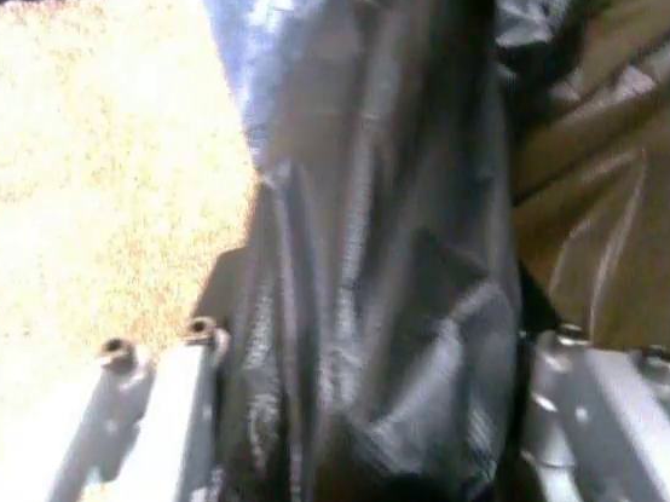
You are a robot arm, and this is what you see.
> Measure how far the spot at pixel (x=138, y=117) and the spot at pixel (x=53, y=97) are from each other. [cm]
Roughly 6.5 cm.
> The spot at pixel (x=182, y=223) from the spot at pixel (x=61, y=322), distance (cm)?
Roughly 10.6 cm.
> For this image, is the spot at pixel (x=27, y=159) less than 60 cm away from the camera?
Yes.
> Figure out the depth difference between the spot at pixel (x=138, y=117) and the closer spot at pixel (x=61, y=322)
[cm]
Roughly 4.5 cm.
> Please report the distance between the lens and the spot at pixel (x=61, y=59). [cm]
Roughly 32.6 cm.
> How far is the spot at pixel (x=182, y=223) from where the picture was taken (cm)?
Roughly 32.7 cm.
> The spot at pixel (x=48, y=94) is how far from the camera (cm)?
Roughly 31.8 cm.
> Could you estimate how far the spot at pixel (x=53, y=97) is from the camera (cm)?
Roughly 31.9 cm.
